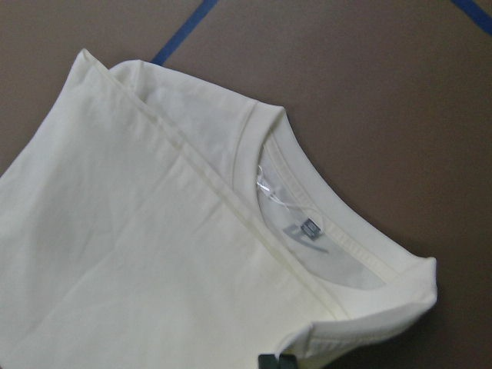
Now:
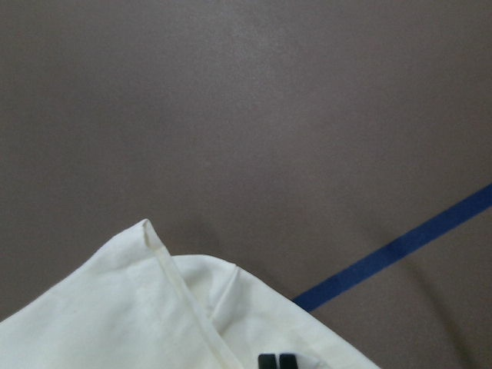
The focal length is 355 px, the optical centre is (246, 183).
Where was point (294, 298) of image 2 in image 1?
[157, 49]
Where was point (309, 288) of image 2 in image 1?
[164, 41]
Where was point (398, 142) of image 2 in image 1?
out of view
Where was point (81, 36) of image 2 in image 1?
out of view
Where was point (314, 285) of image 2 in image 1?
[166, 38]
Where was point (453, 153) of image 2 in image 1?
out of view
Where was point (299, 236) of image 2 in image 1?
[153, 14]
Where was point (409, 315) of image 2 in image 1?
[221, 37]
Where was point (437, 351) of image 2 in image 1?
[239, 52]
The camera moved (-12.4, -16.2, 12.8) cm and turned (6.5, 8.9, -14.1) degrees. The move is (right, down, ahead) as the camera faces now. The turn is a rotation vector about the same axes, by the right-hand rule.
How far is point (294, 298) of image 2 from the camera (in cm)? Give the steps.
In image 1: (157, 49)
Lens distortion: small
Corrected for the turn = (157, 49) rotated by (-6.5, -8.9, 14.1) degrees = (132, 64)
Shift in y = 64 - 298 = -234 px
Pixels from centre = 64 - 183 = -119 px
Depth = (focal length · move down - pixels from centre · move ahead) / shift = (355 · (-16.2) - (-119) · 12.8) / (-234) = (-5751 - (-1523.2)) / (-234) = -4227.8 / (-234) = 18.1 cm
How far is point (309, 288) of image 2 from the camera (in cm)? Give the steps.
In image 1: (164, 41)
Lens distortion: small
Corrected for the turn = (164, 41) rotated by (-6.5, -8.9, 14.1) degrees = (142, 59)
Shift in y = 59 - 288 = -229 px
Pixels from centre = 59 - 183 = -124 px
Depth = (focal length · move down - pixels from centre · move ahead) / shift = (355 · (-16.2) - (-124) · 12.8) / (-229) = (-5751 - (-1587.2)) / (-229) = -4163.8 / (-229) = 18.2 cm
